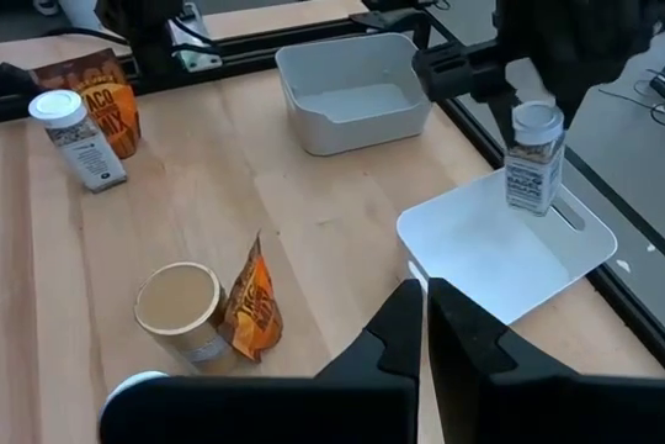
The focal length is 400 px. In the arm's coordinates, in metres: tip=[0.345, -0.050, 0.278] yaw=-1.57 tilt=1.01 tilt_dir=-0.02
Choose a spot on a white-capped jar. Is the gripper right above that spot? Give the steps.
White-capped jar: pixel (57, 109)
Spot straight below the gripper: below the image
Gap right in the image: about -0.325 m
Gap up in the image: about 0.268 m
Image right, in the arm's axes = (cos(yaw), sin(yaw)) = (cos(-1.57), sin(-1.57)) = (0.001, -1.000)
Image up, in the arm's axes = (-sin(yaw), cos(yaw)) = (1.000, 0.001)
Move = gap right * image right + gap up * image up = -0.325 * (0.001, -1.000) + 0.268 * (1.000, 0.001) = (0.268, 0.325) m
Goal = tip + move = (0.345, -0.050) + (0.268, 0.325) = (0.613, 0.275) m
Distance to move = sqrt(0.268^2 + 0.325^2) = 0.421 m
Lined up (within 0.02 m)? 0.421 >= 0.02, so no
